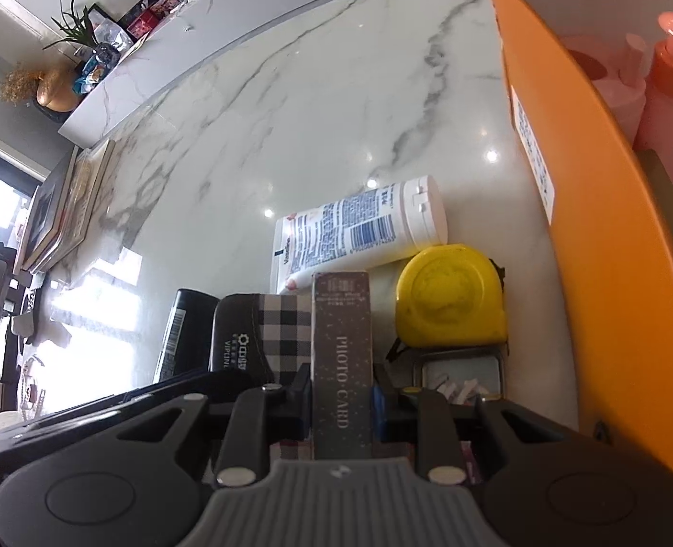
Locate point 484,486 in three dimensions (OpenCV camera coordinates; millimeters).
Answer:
(25, 36, 50)

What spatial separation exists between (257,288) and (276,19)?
162.5cm

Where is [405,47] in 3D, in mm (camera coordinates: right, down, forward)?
(59, -201, 268)

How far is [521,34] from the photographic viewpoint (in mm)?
96

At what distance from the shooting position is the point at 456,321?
155 mm

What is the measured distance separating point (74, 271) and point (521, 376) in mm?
549

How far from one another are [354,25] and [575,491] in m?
0.410

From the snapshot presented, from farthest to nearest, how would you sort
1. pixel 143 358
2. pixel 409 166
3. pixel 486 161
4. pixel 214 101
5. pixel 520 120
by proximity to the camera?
pixel 214 101
pixel 143 358
pixel 409 166
pixel 486 161
pixel 520 120

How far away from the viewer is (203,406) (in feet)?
0.266

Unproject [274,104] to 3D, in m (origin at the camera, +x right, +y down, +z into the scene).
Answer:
(-0.061, -0.164, 0.317)

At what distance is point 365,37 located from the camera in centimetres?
30.0

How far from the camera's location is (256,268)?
0.248m

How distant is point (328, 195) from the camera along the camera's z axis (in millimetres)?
241

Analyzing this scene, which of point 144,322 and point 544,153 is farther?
point 144,322

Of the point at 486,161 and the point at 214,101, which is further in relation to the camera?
the point at 214,101

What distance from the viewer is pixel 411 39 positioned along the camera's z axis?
270mm

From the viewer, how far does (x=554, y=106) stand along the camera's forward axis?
0.093 meters

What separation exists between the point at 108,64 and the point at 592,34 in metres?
2.258

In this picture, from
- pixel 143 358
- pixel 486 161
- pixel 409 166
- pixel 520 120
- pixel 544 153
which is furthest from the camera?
pixel 143 358

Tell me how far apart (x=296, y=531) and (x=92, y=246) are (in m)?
0.502

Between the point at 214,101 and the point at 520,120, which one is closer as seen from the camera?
the point at 520,120

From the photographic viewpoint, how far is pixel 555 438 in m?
0.061
